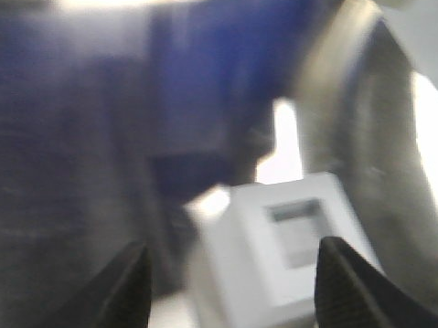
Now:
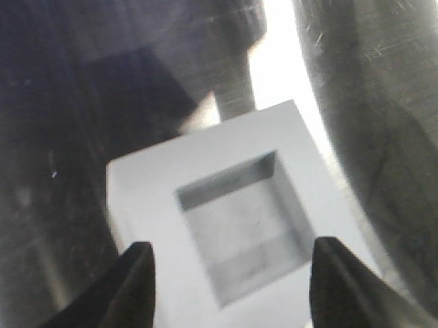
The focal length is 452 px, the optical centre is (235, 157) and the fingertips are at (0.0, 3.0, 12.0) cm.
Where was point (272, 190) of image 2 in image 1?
[315, 222]
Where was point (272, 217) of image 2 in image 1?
[314, 237]
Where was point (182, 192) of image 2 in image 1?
[272, 210]
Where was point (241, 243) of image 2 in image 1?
[297, 248]
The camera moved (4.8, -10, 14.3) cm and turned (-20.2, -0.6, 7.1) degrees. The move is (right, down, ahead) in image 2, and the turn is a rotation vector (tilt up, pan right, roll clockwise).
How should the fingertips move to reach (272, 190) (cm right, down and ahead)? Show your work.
Match in image 1: (315, 222)
Lens distortion: small
With the camera's turn undone = (315, 222) rotated by (20.2, 0.6, -7.1) degrees = (319, 50)
Disparity in y = 50 − 190 = -140 px
Pixels from centre = 50 − 157 = -107 px
Depth = (focal length × move down − pixels from centre × move ahead) ÷ disparity = (452 × (-10) − (-107) × 14.3) ÷ (-140) = (-4520 − (-1530.1)) ÷ (-140) = -2989.9 ÷ (-140) = 21.4 cm
Right of the camera = (x − centre x) × depth ÷ focal length = (272 − 235) × 21.4 ÷ 452 = 1.8 cm
Down from the camera = (y − centre y) × depth ÷ focal length = (190 − 157) × 21.4 ÷ 452 = 1.6 cm
From the fingertips = (right, down, depth) − fingertips = (1.8, 1.6, 21.4) − (0.0, 3.0, 12.0) = (1.8, -1.4, 9.4) cm
Between the fingers? no
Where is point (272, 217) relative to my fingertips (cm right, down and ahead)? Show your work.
Match in image 1: (314, 237)
Lens distortion: small
With the camera's turn undone = (314, 237) rotated by (20.2, 0.6, -7.1) degrees = (319, 66)
Disparity in y = 66 − 217 = -151 px
Pixels from centre = 66 − 157 = -91 px
Depth = (focal length × move down − pixels from centre × move ahead) ÷ disparity = (452 × (-10) − (-91) × 14.3) ÷ (-151) = (-4520 − (-1301.3)) ÷ (-151) = -3218.7 ÷ (-151) = 21.3 cm
Right of the camera = (x − centre x) × depth ÷ focal length = (272 − 235) × 21.3 ÷ 452 = 1.7 cm
Down from the camera = (y − centre y) × depth ÷ focal length = (217 − 157) × 21.3 ÷ 452 = 2.8 cm
From the fingertips = (right, down, depth) − fingertips = (1.7, 2.8, 21.3) − (0.0, 3.0, 12.0) = (1.7, -0.2, 9.3) cm
Between the fingers? no
